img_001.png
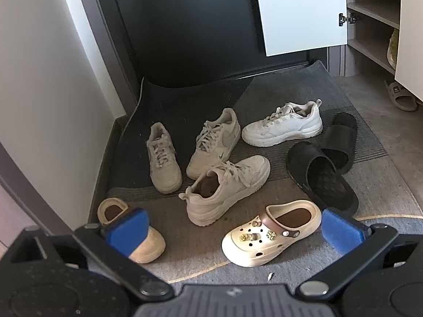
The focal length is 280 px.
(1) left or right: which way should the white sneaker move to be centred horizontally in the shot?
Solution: Left.
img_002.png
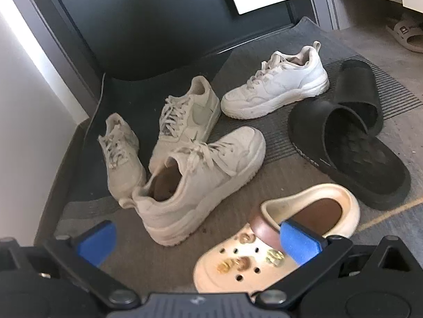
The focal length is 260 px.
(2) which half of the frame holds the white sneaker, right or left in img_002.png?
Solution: Right.
